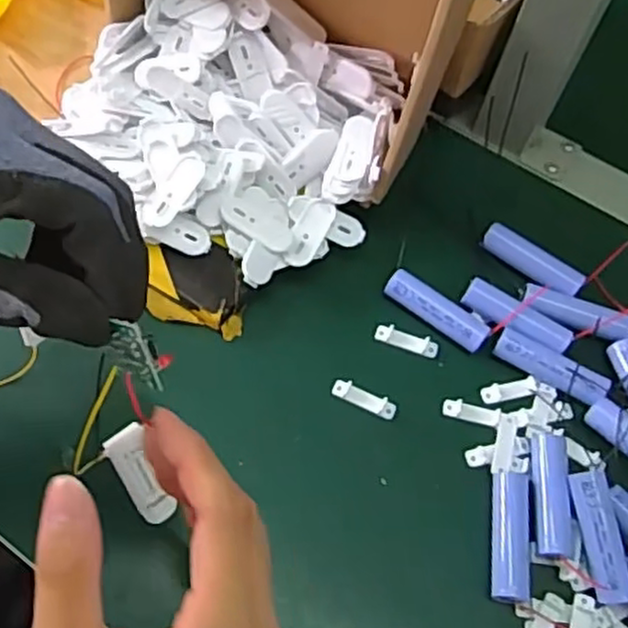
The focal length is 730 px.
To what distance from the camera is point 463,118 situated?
1.739ft

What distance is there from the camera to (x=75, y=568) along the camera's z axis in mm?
220

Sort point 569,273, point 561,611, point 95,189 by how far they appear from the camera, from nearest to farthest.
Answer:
point 95,189 → point 561,611 → point 569,273

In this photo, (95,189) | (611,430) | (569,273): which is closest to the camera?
(95,189)

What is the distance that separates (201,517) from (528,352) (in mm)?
252

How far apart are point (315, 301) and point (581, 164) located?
0.214 m

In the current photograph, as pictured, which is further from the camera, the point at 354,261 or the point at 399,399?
the point at 354,261

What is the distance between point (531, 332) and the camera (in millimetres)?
434

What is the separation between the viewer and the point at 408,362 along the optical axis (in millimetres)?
434

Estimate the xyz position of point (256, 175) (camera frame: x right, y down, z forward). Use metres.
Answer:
(-0.037, -0.086, 0.459)

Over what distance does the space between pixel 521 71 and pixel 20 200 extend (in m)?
0.355

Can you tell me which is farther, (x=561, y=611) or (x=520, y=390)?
(x=520, y=390)

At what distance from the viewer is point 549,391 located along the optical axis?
427 mm

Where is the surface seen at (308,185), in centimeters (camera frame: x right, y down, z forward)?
(-0.5, -8.0, 46.3)

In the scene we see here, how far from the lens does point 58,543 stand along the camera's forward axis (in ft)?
0.729

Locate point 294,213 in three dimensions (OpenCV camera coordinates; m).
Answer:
(-0.013, -0.061, 0.454)

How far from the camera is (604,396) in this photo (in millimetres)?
417

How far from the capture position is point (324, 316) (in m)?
0.446

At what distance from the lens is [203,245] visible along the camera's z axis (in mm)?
441

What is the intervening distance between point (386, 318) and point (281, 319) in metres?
0.064

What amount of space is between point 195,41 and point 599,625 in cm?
40.0

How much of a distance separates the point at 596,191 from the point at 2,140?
1.332 ft

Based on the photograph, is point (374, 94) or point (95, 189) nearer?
point (95, 189)
